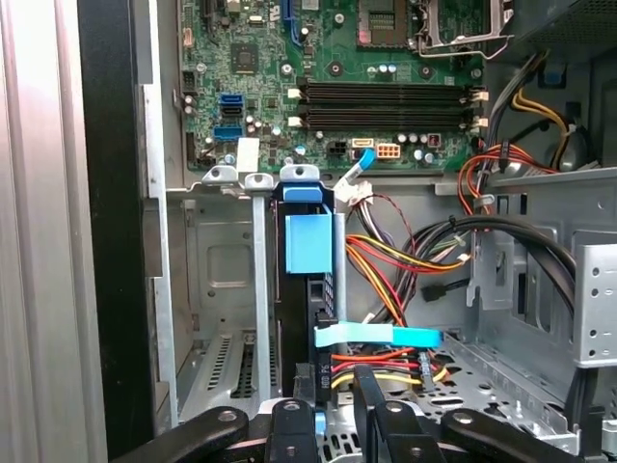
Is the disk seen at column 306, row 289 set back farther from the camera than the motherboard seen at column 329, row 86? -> No.
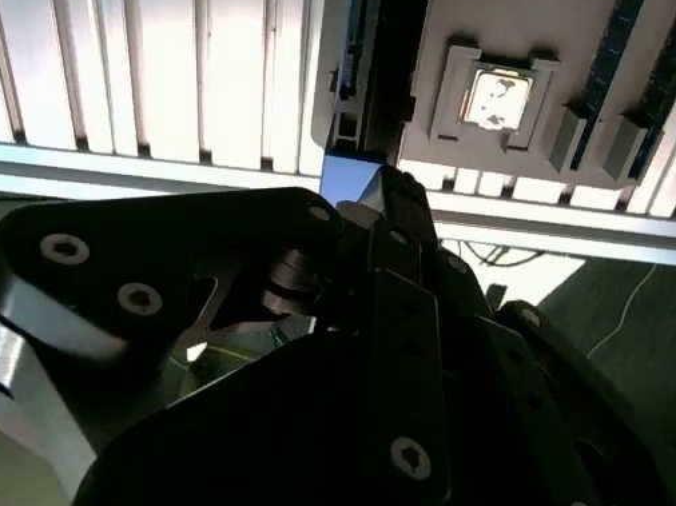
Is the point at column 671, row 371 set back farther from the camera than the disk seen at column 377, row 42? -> Yes.
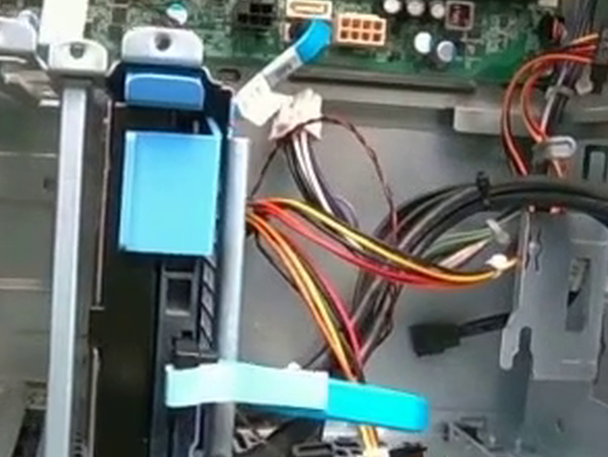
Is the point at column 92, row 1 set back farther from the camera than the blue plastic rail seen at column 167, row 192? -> Yes.
